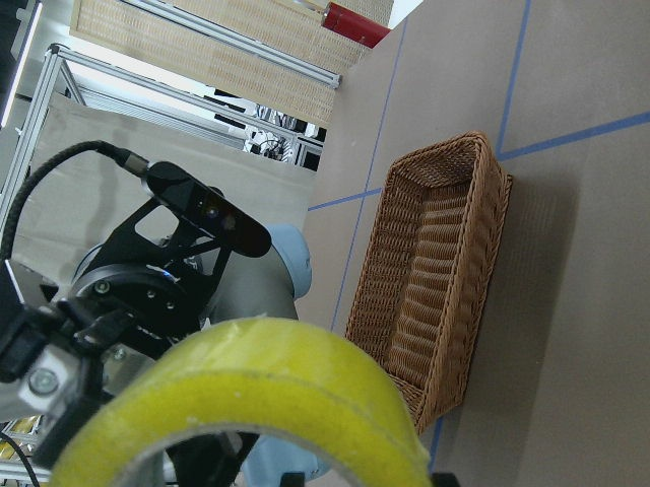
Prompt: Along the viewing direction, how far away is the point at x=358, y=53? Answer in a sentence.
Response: The estimated depth of the point at x=358, y=53 from the camera is 170.8 cm.

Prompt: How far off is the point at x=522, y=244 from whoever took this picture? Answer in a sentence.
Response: From the viewpoint of this photo, the point at x=522, y=244 is 50.8 cm away.

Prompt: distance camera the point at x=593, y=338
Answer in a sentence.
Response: Seen from the camera, the point at x=593, y=338 lies at a depth of 39.8 cm.

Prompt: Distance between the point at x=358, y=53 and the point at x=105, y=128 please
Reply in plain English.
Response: Straight-line distance, the point at x=358, y=53 to the point at x=105, y=128: 93.6 cm.

